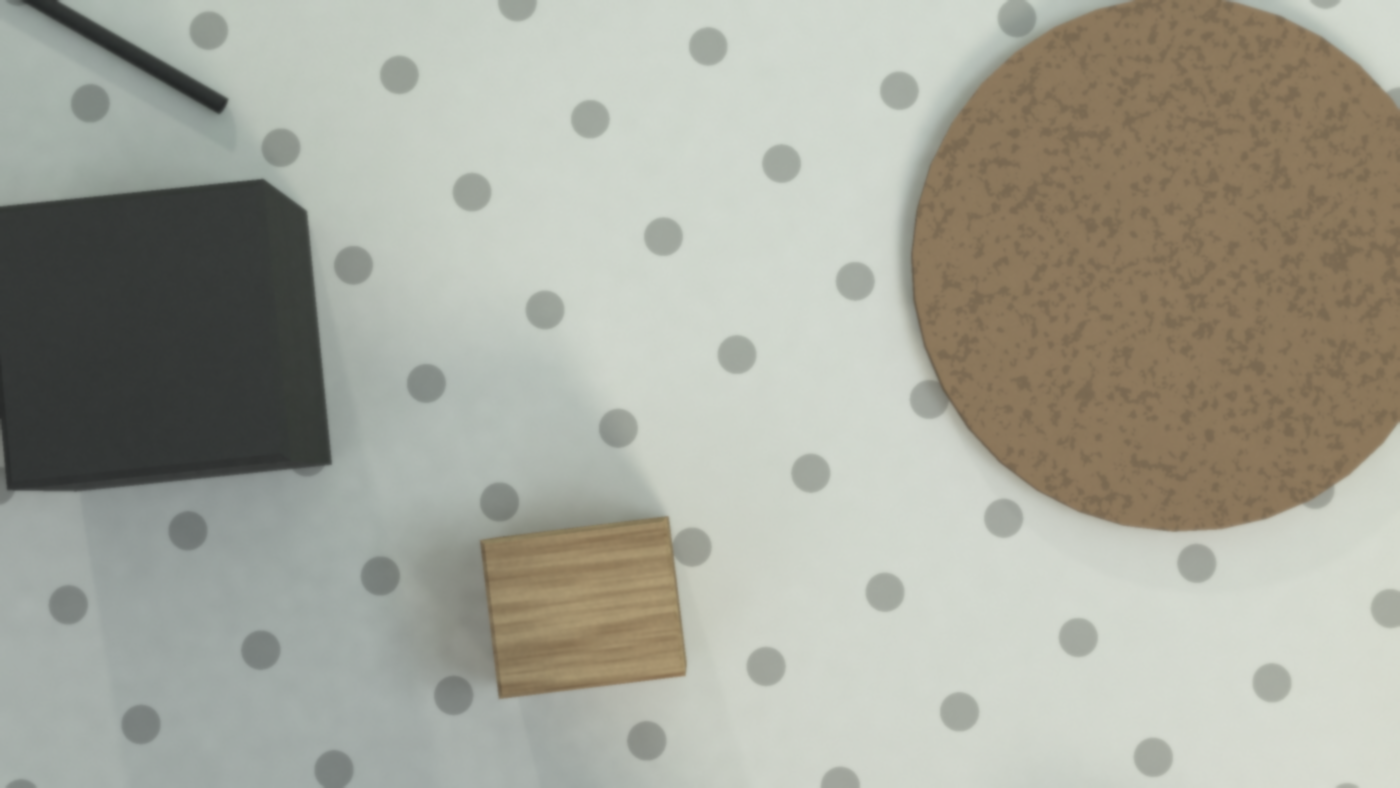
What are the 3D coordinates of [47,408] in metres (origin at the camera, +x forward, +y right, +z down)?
(0.350, -0.095, 0.002)

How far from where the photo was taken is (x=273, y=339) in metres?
0.351

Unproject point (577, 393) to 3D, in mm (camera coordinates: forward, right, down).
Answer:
(392, -20, 0)

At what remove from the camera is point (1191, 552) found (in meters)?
0.391

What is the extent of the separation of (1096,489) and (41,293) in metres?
0.166

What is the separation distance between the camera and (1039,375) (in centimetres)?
38.8

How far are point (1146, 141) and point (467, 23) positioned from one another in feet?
0.368

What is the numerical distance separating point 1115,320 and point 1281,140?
4.0cm

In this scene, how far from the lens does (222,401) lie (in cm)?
35.0

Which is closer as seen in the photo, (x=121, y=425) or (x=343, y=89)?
(x=121, y=425)

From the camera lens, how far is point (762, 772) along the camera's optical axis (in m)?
0.389

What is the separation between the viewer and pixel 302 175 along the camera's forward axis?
39.4 centimetres

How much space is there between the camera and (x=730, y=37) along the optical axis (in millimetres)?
394

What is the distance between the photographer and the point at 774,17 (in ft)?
1.294

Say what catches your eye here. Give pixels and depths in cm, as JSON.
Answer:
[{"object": "coaster", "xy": [1169, 264], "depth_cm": 38.9}]

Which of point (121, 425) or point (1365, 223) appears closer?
point (121, 425)
